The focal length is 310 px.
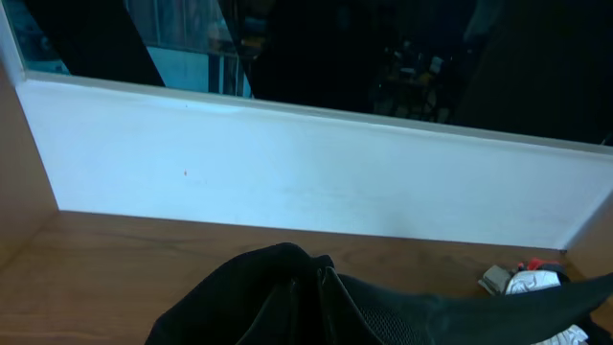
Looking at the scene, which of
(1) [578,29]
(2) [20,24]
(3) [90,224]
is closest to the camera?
(2) [20,24]

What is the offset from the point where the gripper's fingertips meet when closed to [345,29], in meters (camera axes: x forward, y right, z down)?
(0.610, 0.084, -0.360)

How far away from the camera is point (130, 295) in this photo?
697 mm

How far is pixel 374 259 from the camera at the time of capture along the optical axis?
901 millimetres

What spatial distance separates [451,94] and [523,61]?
18.3 centimetres

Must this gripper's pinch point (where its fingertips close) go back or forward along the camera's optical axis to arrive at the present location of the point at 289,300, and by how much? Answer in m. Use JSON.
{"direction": "back", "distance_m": 0.025}

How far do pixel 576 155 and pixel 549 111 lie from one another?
16.0cm

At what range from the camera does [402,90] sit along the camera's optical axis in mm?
788

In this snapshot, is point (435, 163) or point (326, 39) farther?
point (435, 163)

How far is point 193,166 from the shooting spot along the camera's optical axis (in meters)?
0.821

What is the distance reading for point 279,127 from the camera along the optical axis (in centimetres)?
77.6

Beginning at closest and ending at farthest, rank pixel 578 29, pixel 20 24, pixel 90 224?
pixel 20 24, pixel 578 29, pixel 90 224

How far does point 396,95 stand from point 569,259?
2.826 ft

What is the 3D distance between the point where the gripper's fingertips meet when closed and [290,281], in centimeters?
1.6

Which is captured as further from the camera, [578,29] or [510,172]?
[510,172]

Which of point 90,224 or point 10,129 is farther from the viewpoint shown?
point 90,224

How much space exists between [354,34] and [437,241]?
693mm

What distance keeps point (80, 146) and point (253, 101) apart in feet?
1.465

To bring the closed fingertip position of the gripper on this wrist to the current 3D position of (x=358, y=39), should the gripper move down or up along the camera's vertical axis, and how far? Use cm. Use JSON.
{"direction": "up", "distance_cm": 34.2}

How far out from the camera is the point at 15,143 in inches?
27.57

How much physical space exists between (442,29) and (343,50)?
23.3cm

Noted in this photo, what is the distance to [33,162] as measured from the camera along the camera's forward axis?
0.754 meters

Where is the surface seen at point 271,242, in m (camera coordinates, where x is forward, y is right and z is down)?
(0.896, -0.107, 0.202)

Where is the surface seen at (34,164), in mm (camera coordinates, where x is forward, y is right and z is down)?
(762, -679, -20)

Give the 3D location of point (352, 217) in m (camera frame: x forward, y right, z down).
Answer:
(0.948, 0.134, 0.135)

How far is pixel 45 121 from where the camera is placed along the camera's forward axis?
730 millimetres

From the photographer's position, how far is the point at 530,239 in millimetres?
1052
